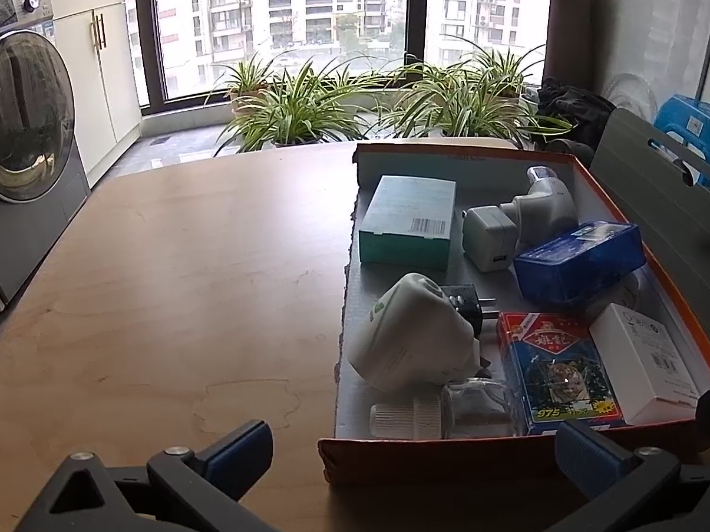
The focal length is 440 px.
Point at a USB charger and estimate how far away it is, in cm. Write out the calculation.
Location: (488, 239)
Opposite edges: (490, 205), (490, 271)
Size in pixels = 271 - 205 = 66 px
Real size ≈ 5.1 cm
Depth = focal length · real size / size in pixels = 440 · 5.1 / 66 = 34.0 cm
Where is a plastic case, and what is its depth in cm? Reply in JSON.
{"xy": [579, 263], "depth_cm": 26.5}
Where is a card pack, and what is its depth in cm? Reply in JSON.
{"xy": [559, 371], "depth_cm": 24.3}
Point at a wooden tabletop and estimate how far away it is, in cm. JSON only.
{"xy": [181, 297], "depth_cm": 30.7}
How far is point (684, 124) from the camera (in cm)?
68.4
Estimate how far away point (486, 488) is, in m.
0.212
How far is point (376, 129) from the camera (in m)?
1.253
